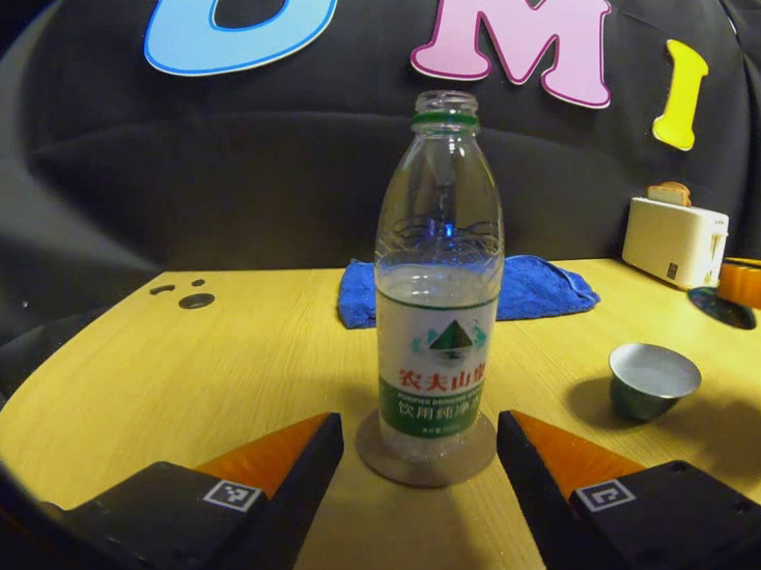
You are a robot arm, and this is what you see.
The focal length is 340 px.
- How wide do my fingers need to spread to hold the bottle at (441, 217)? Report lengths in inches.
- 2.2in
- So how far away from us is the bottle at (441, 217) in this picture? Report lengths in inches.
- 5.2in
- which one closer to camera, the blue cloth at (542, 292) or the white toaster at (676, 235)?
- the blue cloth
